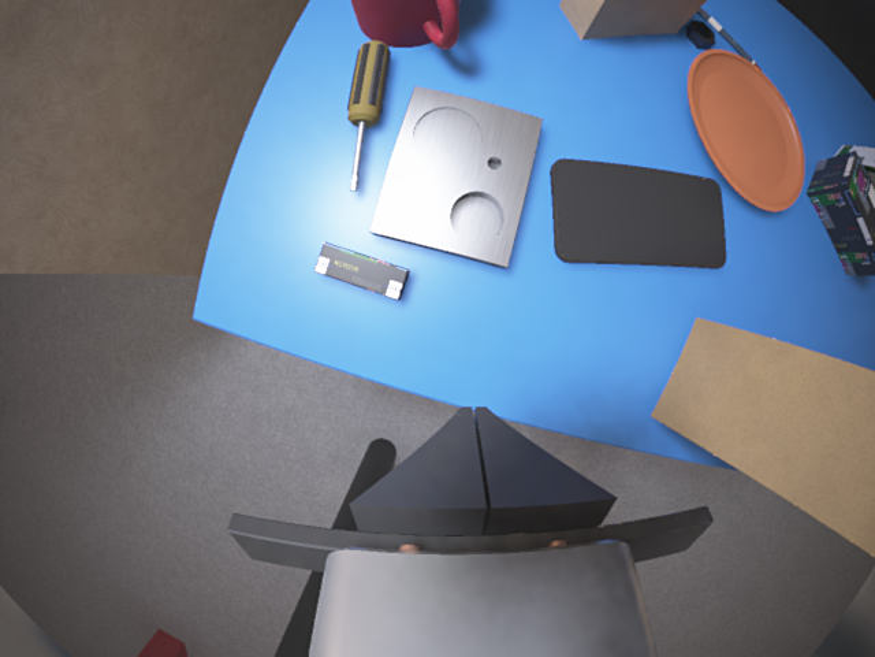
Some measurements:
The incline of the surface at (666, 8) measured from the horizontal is 90°.
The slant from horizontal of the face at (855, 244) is 90°.
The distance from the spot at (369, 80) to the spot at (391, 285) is 13.9 centimeters.
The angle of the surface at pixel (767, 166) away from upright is 90°.
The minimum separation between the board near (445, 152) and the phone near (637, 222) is 1.4 centimeters.
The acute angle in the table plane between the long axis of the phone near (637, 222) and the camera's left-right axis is 1°.
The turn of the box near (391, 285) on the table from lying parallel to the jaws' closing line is 19°.
